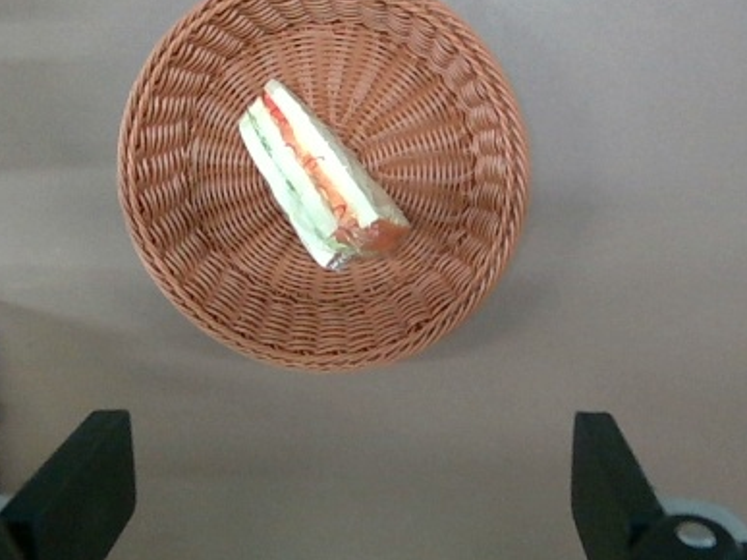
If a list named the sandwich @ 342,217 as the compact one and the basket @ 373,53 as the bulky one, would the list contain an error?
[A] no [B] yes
[A] no
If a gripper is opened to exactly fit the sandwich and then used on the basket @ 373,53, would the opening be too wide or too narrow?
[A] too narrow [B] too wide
[A] too narrow
